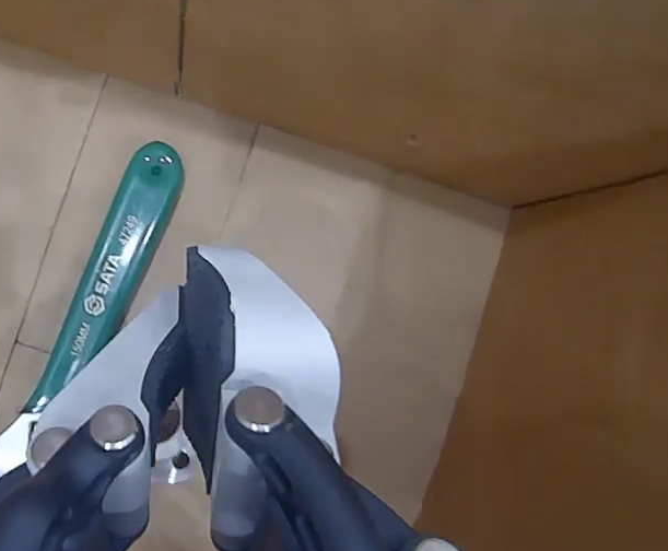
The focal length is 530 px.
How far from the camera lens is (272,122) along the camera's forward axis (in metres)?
0.202

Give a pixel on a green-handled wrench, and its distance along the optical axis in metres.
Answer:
(121, 247), 0.178 metres

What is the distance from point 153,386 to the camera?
3.70 inches

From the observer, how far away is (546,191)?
20.7cm

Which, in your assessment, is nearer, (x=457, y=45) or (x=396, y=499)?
(x=457, y=45)

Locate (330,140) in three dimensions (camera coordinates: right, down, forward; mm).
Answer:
(-3, -51, 207)

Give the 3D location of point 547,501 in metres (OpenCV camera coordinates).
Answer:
(0.061, 0.066, 0.168)

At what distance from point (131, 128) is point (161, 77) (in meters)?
0.023

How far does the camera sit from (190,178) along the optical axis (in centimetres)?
19.7

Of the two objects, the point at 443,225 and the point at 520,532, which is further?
the point at 443,225

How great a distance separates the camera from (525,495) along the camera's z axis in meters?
0.176

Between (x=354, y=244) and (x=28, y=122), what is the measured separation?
0.135 metres

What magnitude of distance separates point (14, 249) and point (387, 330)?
14.9 centimetres

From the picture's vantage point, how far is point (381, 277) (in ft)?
0.722

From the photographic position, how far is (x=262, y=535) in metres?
0.084

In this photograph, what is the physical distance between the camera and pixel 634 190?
0.182 m

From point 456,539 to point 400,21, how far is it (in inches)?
6.62

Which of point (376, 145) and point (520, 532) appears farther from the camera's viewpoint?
point (376, 145)
